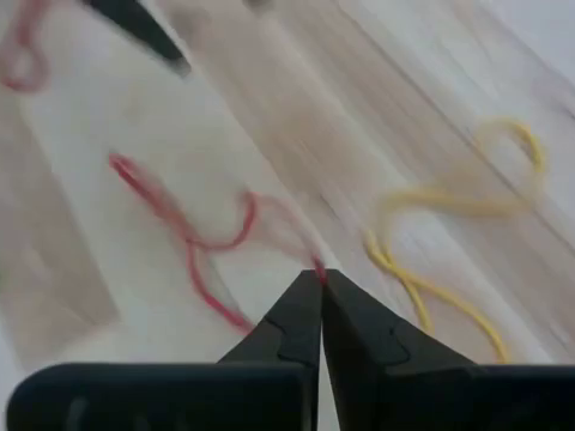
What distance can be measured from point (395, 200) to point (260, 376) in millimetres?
140

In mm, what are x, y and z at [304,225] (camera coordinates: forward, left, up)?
(165, -7, -4)

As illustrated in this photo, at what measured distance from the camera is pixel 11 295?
0.166 meters

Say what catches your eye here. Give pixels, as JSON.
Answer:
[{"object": "thin red rubber band", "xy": [189, 240]}]

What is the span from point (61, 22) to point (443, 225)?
0.224 metres

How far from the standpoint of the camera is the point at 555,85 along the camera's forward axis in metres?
0.175

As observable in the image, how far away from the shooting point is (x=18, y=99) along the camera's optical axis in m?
0.198

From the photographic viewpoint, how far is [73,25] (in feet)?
0.689

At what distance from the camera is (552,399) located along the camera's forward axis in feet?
0.120

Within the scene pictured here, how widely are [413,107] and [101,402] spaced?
0.174 m

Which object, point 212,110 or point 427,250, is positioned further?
point 212,110

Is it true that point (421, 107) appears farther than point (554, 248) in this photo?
Yes

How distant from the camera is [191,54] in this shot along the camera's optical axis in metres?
0.197

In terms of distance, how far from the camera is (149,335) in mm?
157

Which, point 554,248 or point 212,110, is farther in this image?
point 212,110

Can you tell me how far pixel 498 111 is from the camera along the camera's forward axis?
174 millimetres

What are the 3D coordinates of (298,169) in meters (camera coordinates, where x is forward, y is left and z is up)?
(0.173, -0.005, 0.020)

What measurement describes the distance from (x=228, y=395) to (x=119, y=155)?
0.171m
